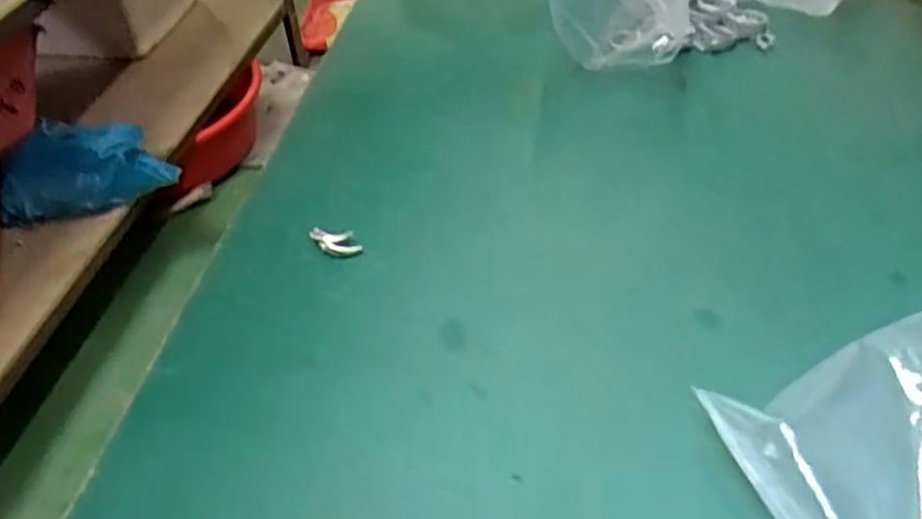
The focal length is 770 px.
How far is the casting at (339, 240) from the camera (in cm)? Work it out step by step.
Edges: (311, 240), (362, 246)
Physical span ~ 2.6 cm
Span in pixels = sqrt((362 - 311)**2 + (246 - 240)**2) = 51 px
Depth = focal length * physical span / span in pixels = 770 * 2.6 / 51 = 39.3 cm
